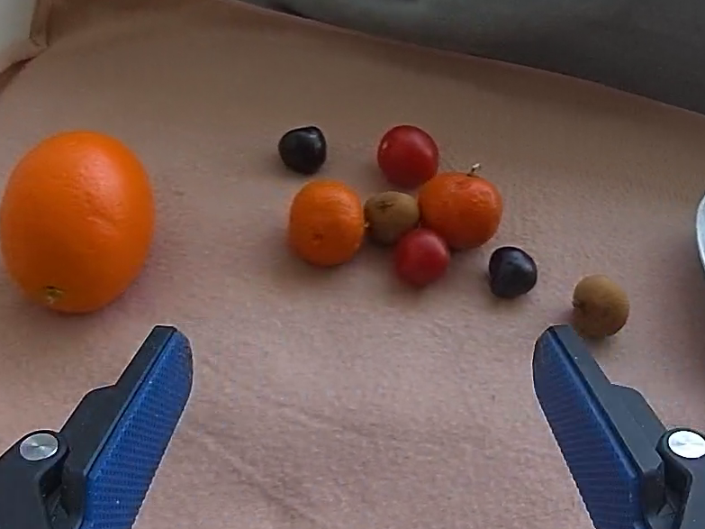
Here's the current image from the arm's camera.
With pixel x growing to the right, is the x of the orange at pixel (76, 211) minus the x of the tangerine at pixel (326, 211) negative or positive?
negative
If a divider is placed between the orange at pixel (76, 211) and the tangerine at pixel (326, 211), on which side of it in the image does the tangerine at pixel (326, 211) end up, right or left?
right
